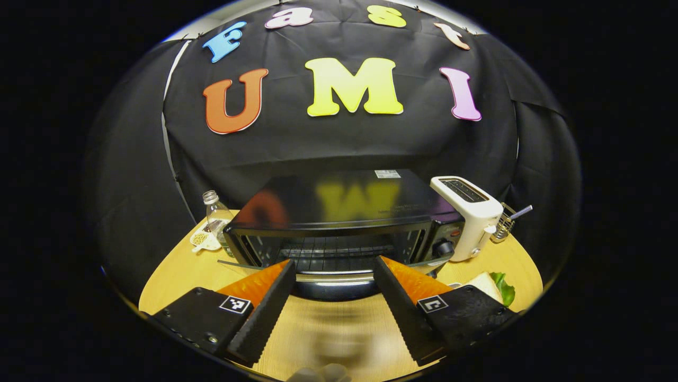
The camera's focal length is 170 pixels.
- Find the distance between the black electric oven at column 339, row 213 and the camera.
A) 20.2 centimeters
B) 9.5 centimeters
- A
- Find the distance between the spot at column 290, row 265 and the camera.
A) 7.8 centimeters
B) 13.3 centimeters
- B
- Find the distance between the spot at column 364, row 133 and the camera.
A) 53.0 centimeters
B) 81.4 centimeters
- A
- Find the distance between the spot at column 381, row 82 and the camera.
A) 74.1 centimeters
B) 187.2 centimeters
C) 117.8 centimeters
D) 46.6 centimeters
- D
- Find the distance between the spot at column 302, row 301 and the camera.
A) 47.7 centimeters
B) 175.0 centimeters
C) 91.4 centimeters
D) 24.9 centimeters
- D
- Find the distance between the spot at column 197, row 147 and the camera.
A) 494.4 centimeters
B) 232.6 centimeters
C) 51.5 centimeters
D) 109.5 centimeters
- C
